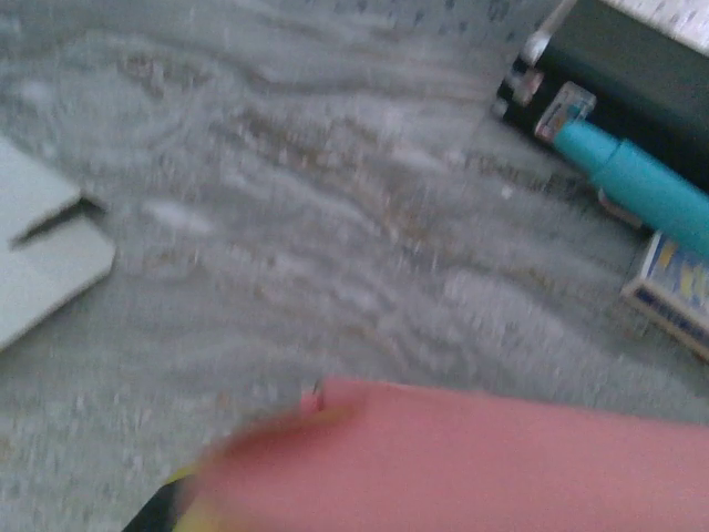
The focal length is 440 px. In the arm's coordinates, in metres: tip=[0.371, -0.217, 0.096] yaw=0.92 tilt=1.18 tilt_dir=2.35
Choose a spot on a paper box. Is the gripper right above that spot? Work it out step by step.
Paper box: pixel (55, 254)
Spot straight below the gripper: (297, 506)
Gap right in the image ≈ -0.101 m
Gap up in the image ≈ 0.074 m
Image right, in the arm's axes = (cos(yaw), sin(yaw)) = (cos(0.92), sin(0.92)) = (0.606, 0.796)
Image up, in the arm's axes = (-sin(yaw), cos(yaw)) = (-0.796, 0.606)
Move = gap right × image right + gap up × image up = -0.101 × (0.606, 0.796) + 0.074 × (-0.796, 0.606) = (-0.120, -0.036) m
New position = tip + move = (0.371, -0.217) + (-0.120, -0.036) = (0.251, -0.253) m
Distance to move = √((-0.120)² + (-0.036)²) = 0.125 m
Lined up (within 0.02 m)? 0.125 ≥ 0.02, so no
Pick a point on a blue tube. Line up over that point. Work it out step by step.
Blue tube: pixel (628, 174)
Spot straight below the gripper: (297, 506)
Gap right in the image ≈ 0.187 m
Gap up in the image ≈ 0.192 m
Image right, in the arm's axes = (cos(yaw), sin(yaw)) = (cos(0.92), sin(0.92)) = (0.606, 0.796)
Image up, in the arm's axes = (-sin(yaw), cos(yaw)) = (-0.796, 0.606)
Move = gap right × image right + gap up × image up = 0.187 × (0.606, 0.796) + 0.192 × (-0.796, 0.606) = (-0.040, 0.265) m
New position = tip + move = (0.371, -0.217) + (-0.040, 0.265) = (0.331, 0.048) m
Distance to move = √((-0.040)² + 0.265²) = 0.268 m
Lined up to begin with (within 0.02 m)? 0.268 ≥ 0.02, so no
